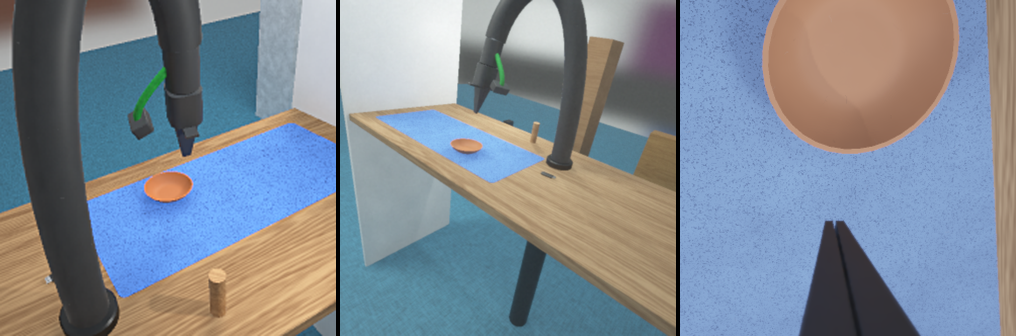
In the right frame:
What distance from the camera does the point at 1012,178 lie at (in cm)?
30.0

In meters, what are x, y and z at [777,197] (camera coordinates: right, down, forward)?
(-0.048, 0.020, 0.241)

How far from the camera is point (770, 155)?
22.6 centimetres

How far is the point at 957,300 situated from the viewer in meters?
0.35

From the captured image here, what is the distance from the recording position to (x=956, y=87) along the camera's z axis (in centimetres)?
24.5

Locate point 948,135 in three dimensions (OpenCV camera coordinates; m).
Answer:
(0.068, -0.022, 0.261)

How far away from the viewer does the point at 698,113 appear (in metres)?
0.20

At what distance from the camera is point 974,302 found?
0.36 meters

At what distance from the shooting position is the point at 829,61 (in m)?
0.21

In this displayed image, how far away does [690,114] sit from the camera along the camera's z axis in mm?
198

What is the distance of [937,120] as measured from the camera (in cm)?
25.2

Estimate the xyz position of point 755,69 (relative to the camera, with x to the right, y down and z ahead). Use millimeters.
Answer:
(-52, -56, 199)
